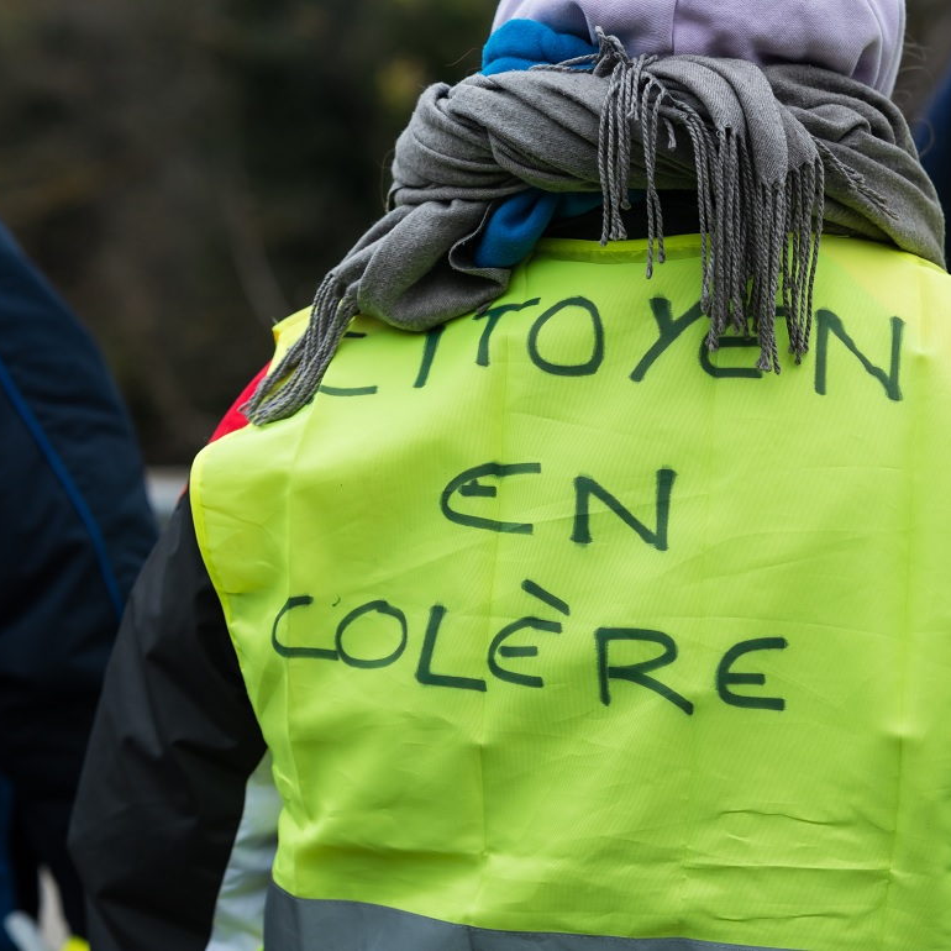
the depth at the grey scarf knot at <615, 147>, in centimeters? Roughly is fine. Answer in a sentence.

Seen from the camera, the grey scarf knot at <615, 147> lies at a depth of 118 centimeters.

